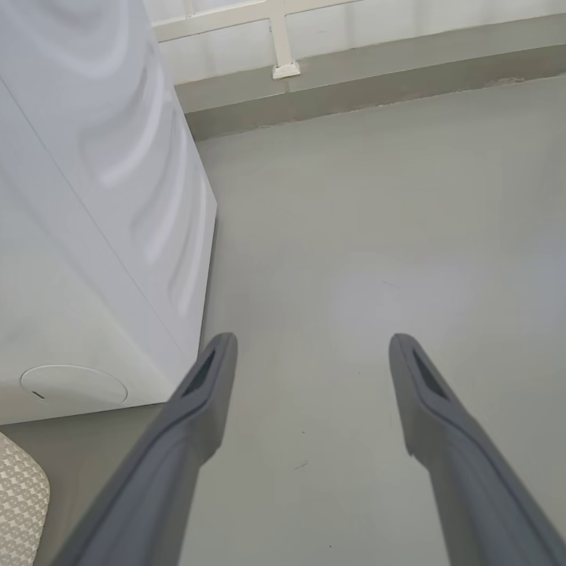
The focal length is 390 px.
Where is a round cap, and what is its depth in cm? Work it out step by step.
Pixel: (71, 384)
Endpoints: (20, 379), (126, 394)
Apparent span = √((126 − 20)² + (394 − 379)²) = 107 px
True span ≈ 10.5 cm
Depth = focal length × true span ÷ apparent span = 390 × 10.5 ÷ 107 = 38.3 cm
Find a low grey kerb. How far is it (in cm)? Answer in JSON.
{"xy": [464, 71], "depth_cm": 82.1}
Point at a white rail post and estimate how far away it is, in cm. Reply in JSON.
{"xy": [280, 47], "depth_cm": 83.9}
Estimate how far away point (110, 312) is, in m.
0.323
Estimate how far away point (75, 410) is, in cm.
44.1
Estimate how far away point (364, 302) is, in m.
0.500
